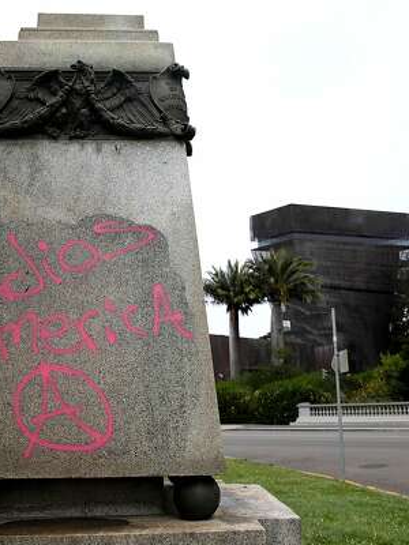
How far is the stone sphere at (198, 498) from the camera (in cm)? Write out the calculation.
Edge pixels: (172, 497), (221, 497)
Physical size ≈ 25.6 cm
Apparent size = 221 - 172 = 49 px
Focal length ≈ 570 px
Distance = focal length · physical size / apparent size = 570 · 25.6 / 49 = 297.8 cm
